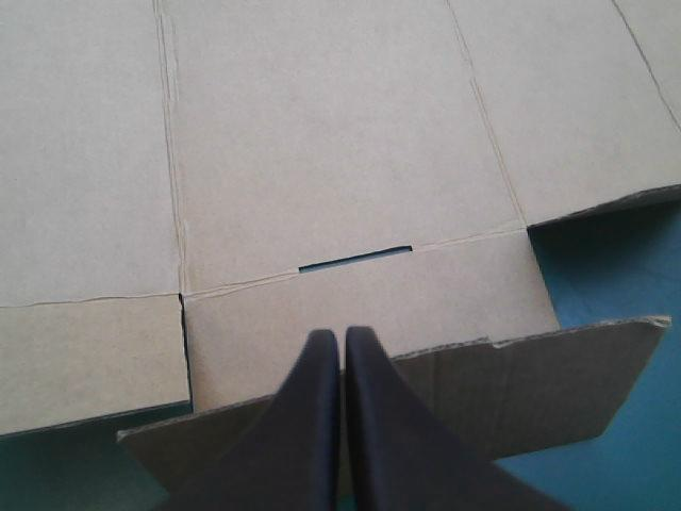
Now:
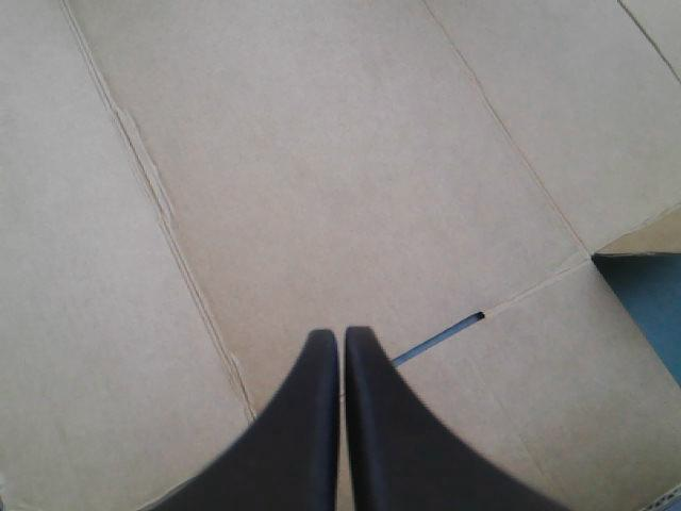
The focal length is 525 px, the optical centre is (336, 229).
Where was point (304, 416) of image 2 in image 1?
on the gripper
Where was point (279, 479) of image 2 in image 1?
on the gripper
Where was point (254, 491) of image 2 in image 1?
on the gripper
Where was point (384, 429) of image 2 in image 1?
on the gripper
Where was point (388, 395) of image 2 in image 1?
on the gripper
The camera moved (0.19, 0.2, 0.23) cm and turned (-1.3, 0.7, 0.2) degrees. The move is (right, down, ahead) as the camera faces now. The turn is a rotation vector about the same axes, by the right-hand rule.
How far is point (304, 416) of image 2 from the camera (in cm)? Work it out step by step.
Match in image 1: it moves with the camera, so can't triangulate
Depth ~ 8.1 cm
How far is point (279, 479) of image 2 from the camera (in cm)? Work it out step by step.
Match in image 1: it moves with the camera, so can't triangulate
Depth ~ 6.4 cm
